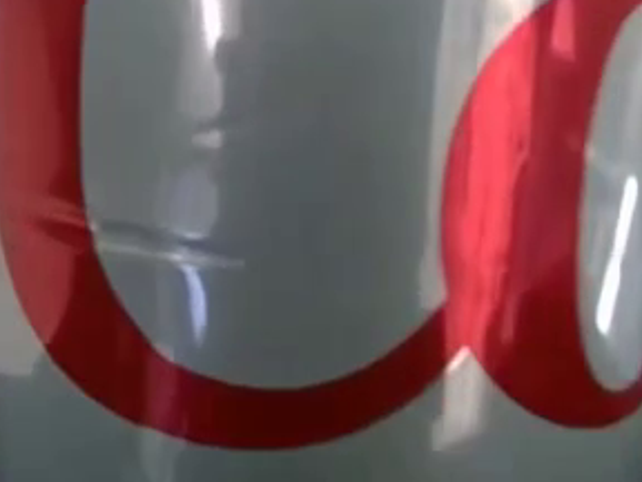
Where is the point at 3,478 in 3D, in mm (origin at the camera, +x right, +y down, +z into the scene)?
(-29, 22, 63)

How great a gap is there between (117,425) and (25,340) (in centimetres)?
1.1

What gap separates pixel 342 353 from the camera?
5.9 cm

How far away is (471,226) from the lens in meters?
0.062

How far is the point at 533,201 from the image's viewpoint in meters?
0.064

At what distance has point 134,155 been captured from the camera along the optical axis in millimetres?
58

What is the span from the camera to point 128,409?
0.058 metres

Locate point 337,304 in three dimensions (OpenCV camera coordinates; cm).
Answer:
(0.1, 0.5, 5.9)

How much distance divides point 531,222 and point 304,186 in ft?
0.065

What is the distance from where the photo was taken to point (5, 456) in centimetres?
6.3

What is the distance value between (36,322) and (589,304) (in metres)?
0.047

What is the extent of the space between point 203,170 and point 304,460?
24 millimetres

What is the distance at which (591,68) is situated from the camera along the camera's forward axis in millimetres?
66

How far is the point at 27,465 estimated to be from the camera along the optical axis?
6.1 centimetres

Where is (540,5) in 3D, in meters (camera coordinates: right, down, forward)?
(0.018, -0.020, 0.064)

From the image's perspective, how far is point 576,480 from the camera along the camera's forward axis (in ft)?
0.217

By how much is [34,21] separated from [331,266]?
33mm
